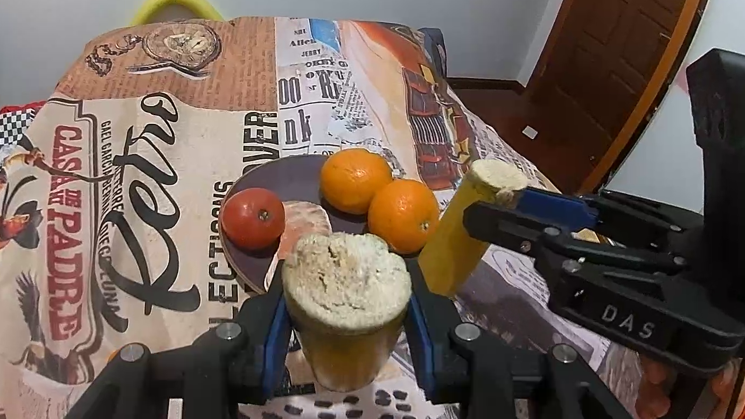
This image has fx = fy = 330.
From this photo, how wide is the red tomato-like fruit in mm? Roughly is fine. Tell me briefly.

In reality, the red tomato-like fruit is 49 mm wide.

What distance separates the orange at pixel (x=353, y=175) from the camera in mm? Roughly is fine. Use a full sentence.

From where the picture was taken, the orange at pixel (x=353, y=175) is about 290 mm away.

